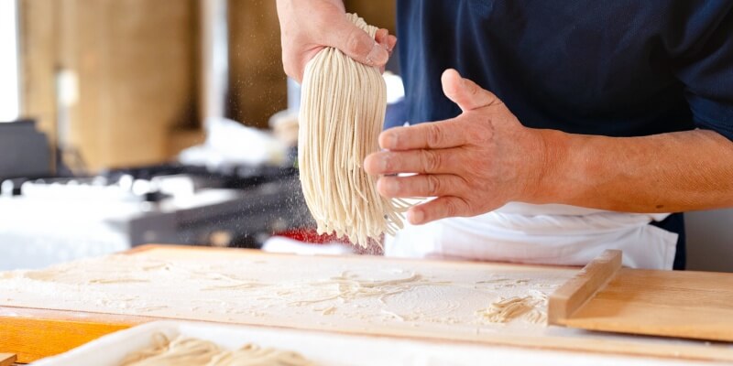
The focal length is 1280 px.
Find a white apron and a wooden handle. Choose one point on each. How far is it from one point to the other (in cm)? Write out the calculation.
White apron: pixel (541, 238), depth ≈ 152.5 cm
Wooden handle: pixel (583, 285), depth ≈ 120.5 cm
Difference in the image plane ≈ 3.2 cm
Depth difference = 152.5 - 120.5 = 32.0 cm
Straight-line distance = √(difference in the image plane² + depth difference²) = √(3.2² + 32.0²) = 32.2 cm
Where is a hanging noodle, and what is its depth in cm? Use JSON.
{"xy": [344, 145], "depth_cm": 136.4}
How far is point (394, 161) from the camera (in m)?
1.236
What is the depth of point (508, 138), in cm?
129.8
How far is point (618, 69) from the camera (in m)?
1.455
